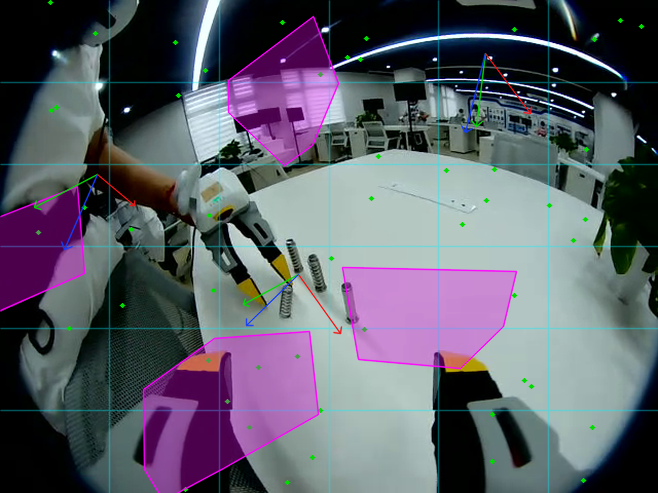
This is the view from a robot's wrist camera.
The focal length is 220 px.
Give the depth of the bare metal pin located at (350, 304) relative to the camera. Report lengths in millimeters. 240 mm.
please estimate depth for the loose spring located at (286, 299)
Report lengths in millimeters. 303 mm.
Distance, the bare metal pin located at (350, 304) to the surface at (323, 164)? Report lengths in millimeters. 4799 mm.
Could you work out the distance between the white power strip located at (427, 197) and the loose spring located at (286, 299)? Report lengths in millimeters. 444 mm.
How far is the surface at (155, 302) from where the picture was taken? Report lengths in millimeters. 264 mm.
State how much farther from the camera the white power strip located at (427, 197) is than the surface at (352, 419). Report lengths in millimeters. 366 mm.
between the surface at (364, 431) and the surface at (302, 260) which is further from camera The surface at (302, 260).
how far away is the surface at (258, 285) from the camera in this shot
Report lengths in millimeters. 350 mm.
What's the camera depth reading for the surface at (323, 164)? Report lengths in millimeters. 4565 mm.
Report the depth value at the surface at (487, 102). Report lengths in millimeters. 4353 mm.
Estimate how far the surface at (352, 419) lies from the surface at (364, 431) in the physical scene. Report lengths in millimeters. 18 mm.
